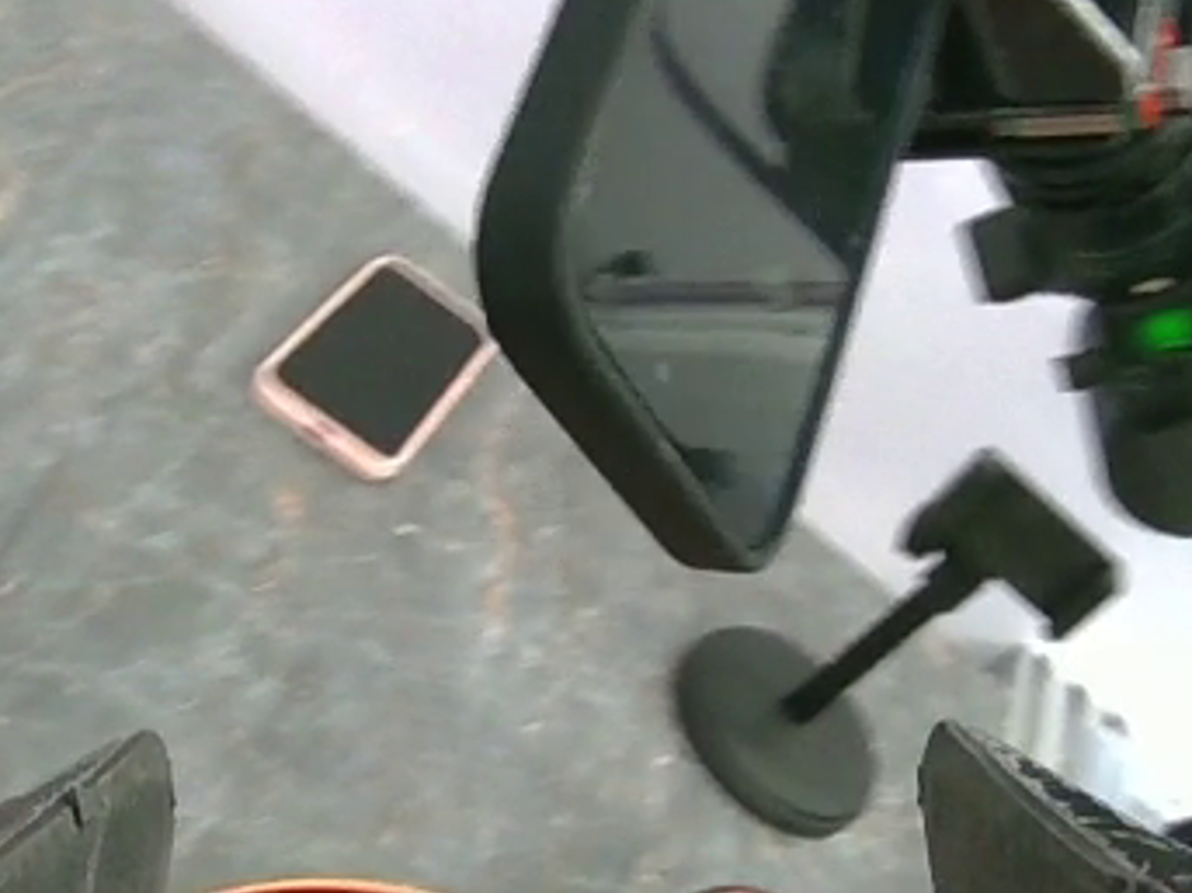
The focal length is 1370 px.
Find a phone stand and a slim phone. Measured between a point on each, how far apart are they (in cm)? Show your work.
Phone stand: pixel (769, 717), depth ≈ 64.2 cm
Slim phone: pixel (390, 352), depth ≈ 67.1 cm
Gap in the image plane ≈ 25.3 cm
Depth gap = 67.1 − 64.2 = 2.9 cm
Straight-line distance = √(gap in the image plane² + depth gap²) = √(25.3² + 2.9²) = 25.5 cm
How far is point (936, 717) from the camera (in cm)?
74.8
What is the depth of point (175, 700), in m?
0.489
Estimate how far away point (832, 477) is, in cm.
82.6
